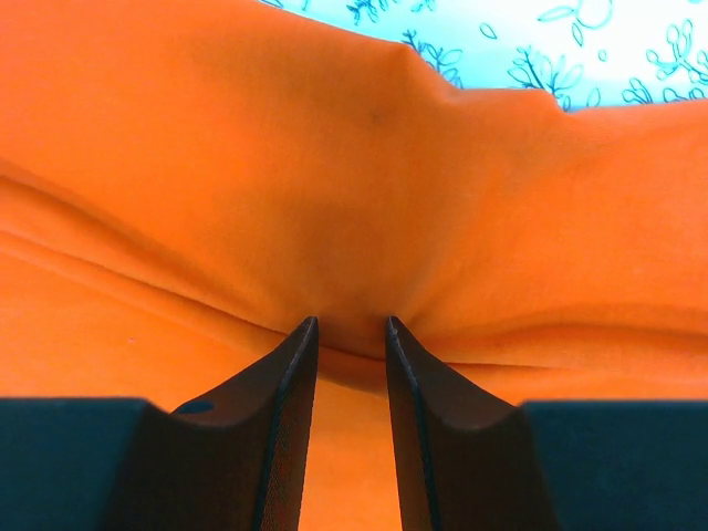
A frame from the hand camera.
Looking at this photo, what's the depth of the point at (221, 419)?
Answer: approximately 6.5 cm
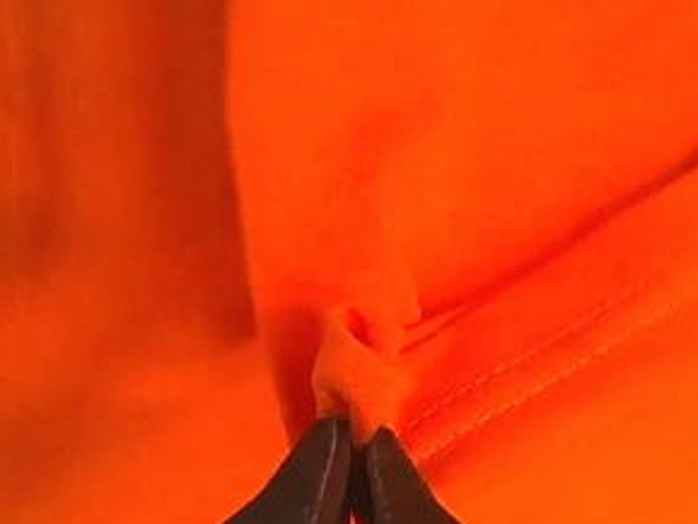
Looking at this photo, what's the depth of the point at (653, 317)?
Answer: approximately 20.9 cm
